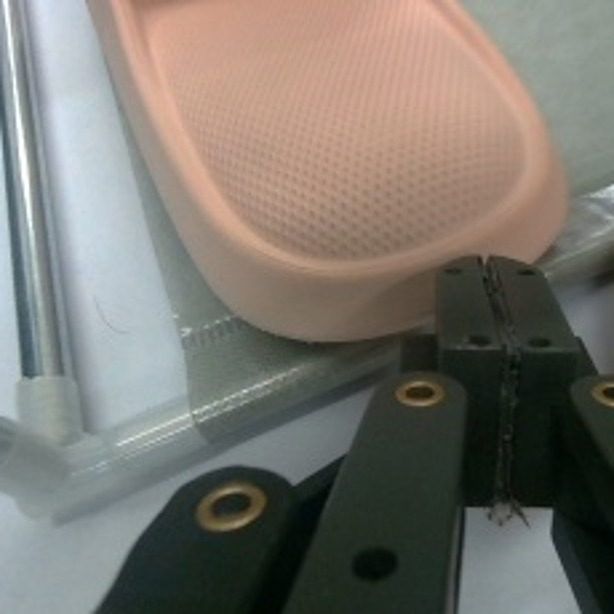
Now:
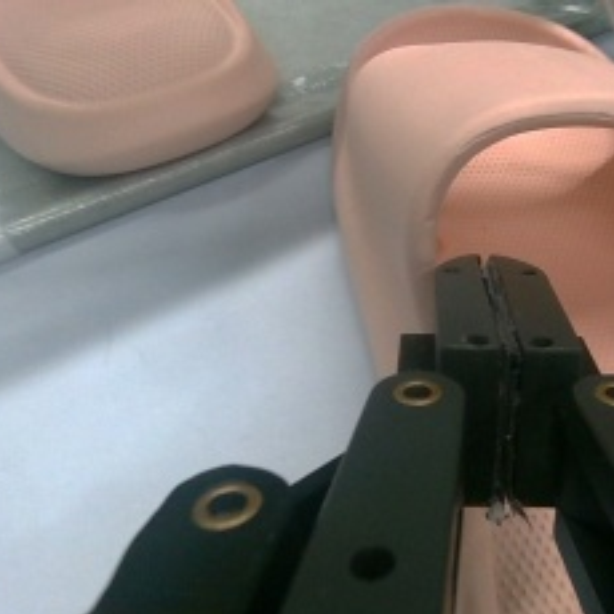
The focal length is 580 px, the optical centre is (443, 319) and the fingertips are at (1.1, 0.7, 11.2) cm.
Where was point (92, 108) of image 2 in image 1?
[332, 268]
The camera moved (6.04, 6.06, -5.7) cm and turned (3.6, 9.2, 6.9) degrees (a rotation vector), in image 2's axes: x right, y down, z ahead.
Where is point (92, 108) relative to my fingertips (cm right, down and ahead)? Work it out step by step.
Match in image 1: (332, 268)
Lens distortion: small
Corrected for the turn = (332, 268) rotated by (-3.6, -9.2, -6.9) degrees = (229, 323)
Shift in y = 323 - 108 = 215 px
Pixels from centre = 323 - 319 = 4 px
Depth = (focal length * move down - pixels from centre * move ahead) / shift = (580 * 6.06 - 4 * (-5.7)) / 215 = (3514.8 - (-22.8)) / 215 = 3537.6 / 215 = 16.5 cm
Right of the camera = (x - centre x) * depth / focal length = (92 - 443) * 16.5 / 580 = -10.0 cm
Down from the camera = (y - centre y) * depth / focal length = (108 - 319) * 16.5 / 580 = -6.0 cm
Offset = (right, down, depth) - fingertips = (-10.0, -6.0, 16.5) - (1.1, 0.7, 11.2) = (-11.1, -6.7, 5.3) cm
If I closed now, would that point be between the fingertips? no
